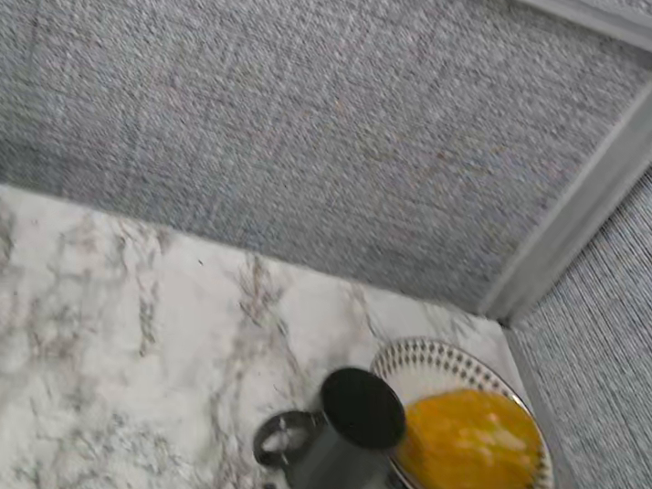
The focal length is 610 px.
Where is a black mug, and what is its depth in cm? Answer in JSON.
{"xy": [338, 445], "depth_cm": 50.9}
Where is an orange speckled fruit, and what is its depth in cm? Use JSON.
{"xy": [472, 445], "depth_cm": 58.4}
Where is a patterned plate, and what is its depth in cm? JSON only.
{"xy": [423, 368], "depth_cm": 69.4}
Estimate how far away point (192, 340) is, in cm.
62.6
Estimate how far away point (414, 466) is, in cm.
57.8
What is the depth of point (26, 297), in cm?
59.7
